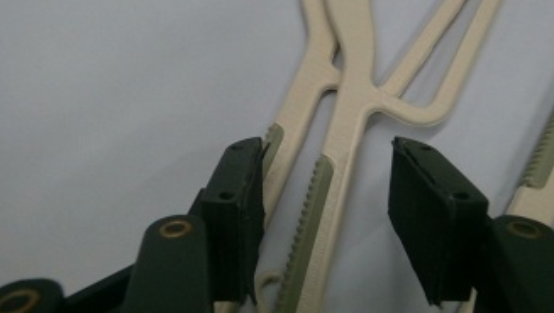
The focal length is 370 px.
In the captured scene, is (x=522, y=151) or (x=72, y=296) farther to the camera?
(x=522, y=151)

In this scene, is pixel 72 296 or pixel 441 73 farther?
pixel 441 73

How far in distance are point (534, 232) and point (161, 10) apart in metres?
0.139

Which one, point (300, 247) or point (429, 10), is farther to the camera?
point (429, 10)

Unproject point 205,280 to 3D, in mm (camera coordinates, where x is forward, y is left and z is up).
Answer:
(57, 11, -19)

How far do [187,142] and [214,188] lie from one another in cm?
5.1

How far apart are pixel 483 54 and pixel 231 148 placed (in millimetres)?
100

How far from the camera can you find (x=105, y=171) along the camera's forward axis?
4.73 inches

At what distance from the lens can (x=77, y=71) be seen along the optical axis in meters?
0.134

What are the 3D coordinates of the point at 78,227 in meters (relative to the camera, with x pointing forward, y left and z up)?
(0.114, 0.060, -0.022)

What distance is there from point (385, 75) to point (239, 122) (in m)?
0.054

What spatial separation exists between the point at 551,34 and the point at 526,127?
1.66 inches

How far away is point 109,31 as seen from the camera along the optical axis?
140mm

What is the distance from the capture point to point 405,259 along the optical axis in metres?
0.106

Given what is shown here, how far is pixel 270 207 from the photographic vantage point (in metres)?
0.112

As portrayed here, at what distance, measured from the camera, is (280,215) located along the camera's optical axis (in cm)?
11.2

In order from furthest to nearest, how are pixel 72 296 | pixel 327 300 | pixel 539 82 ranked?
pixel 539 82, pixel 327 300, pixel 72 296

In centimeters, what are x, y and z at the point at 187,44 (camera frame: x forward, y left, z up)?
(13.6, 3.3, 4.1)

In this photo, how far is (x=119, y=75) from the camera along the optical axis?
133 millimetres

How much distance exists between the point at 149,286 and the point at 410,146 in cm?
6.3

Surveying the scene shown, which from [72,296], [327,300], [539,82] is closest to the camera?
[72,296]

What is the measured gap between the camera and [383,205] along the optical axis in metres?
0.112

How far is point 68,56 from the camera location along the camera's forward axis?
13.7 cm
